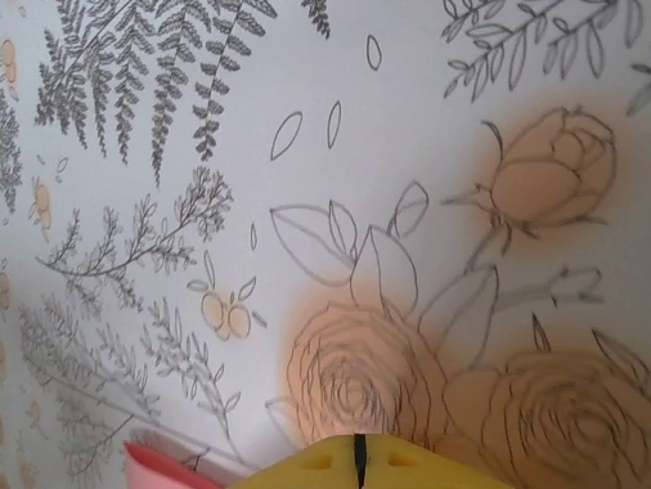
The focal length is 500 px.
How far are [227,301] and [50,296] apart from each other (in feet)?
0.353

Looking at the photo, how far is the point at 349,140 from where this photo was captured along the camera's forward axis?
0.323ft

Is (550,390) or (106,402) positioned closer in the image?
(550,390)

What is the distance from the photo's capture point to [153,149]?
143mm

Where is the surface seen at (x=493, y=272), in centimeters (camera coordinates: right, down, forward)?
(2.8, 0.5, 8.1)

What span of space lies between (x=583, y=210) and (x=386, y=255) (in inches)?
1.40

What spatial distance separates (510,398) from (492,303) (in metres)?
0.016

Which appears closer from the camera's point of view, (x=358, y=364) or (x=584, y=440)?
(x=584, y=440)

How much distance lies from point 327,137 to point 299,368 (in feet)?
0.166

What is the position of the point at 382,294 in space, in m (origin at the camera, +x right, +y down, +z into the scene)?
(0.011, 0.010, 0.096)

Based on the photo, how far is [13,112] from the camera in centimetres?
20.6

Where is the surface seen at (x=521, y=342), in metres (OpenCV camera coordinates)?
(0.032, 0.016, 0.078)

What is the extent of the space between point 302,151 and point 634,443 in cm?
7.9

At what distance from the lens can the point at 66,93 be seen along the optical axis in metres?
0.175

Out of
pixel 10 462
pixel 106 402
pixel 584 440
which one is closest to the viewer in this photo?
pixel 584 440

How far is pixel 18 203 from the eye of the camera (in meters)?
0.210

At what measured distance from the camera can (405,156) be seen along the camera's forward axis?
0.091 meters

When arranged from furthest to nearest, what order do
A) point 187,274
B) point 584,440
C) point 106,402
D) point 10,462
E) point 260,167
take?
point 10,462 → point 106,402 → point 187,274 → point 260,167 → point 584,440

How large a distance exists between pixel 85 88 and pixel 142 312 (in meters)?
0.074

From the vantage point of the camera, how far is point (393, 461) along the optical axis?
0.079m

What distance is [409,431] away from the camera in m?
0.094

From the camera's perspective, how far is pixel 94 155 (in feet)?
0.543

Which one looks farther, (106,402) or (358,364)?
(106,402)
